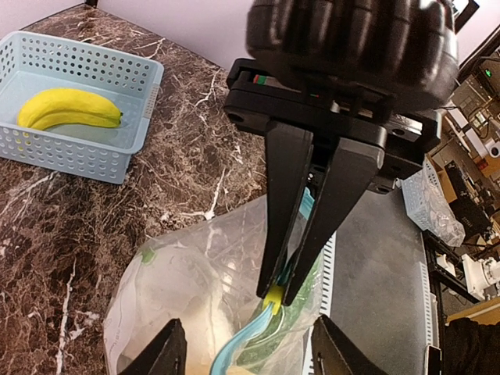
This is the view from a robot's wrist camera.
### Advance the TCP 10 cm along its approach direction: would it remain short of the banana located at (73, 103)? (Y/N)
Y

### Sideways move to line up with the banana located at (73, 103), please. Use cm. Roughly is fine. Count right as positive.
-23

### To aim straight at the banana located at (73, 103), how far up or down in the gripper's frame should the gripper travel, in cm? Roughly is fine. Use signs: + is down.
-7

